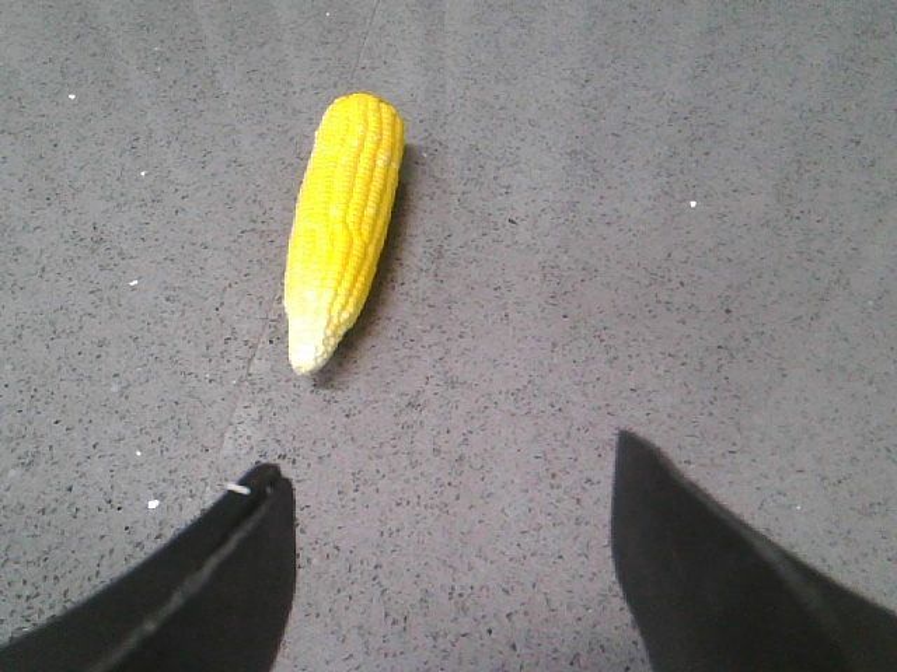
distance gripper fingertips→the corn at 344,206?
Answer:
approx 25.4 cm
